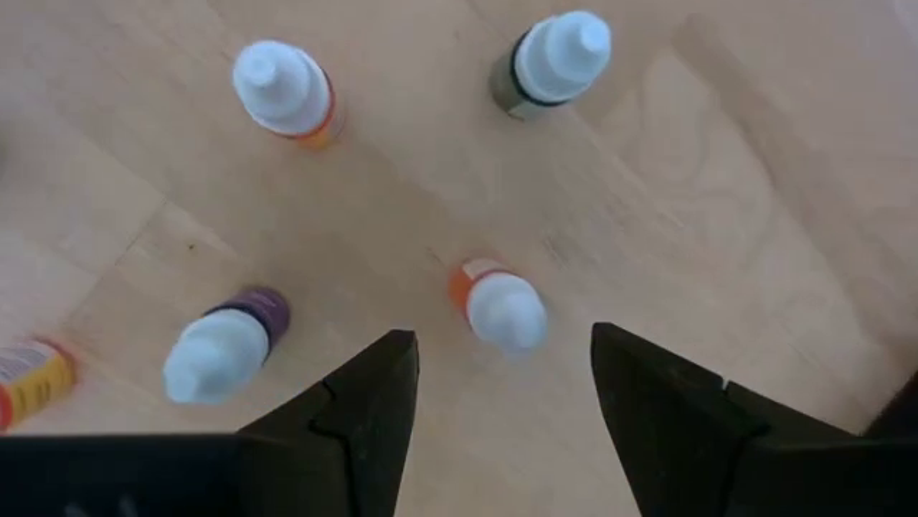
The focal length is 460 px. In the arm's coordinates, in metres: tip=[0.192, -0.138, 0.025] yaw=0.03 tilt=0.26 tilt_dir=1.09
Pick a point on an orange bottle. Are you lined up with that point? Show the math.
Orange bottle: at (498, 306)
Where the gripper would land: (505, 340)
Gap right in the image: about -0.004 m
Gap up in the image: about 0.010 m
Image right, in the arm's axes = (cos(yaw), sin(yaw)) = (cos(0.03), sin(0.03)) = (1.000, 0.030)
Image up, in the arm's axes = (-sin(yaw), cos(yaw)) = (-0.030, 1.000)
Move = gap right * image right + gap up * image up = -0.004 * (1.000, 0.030) + 0.010 * (-0.030, 1.000) = (-0.004, 0.010) m
Target = tip + move = (0.192, -0.138) + (-0.004, 0.010) = (0.188, -0.128) m
Distance to move = sqrt((-0.004)^2 + 0.010^2) = 0.011 m
Lined up (within 0.02 m)? 0.011 < 0.02, so yes
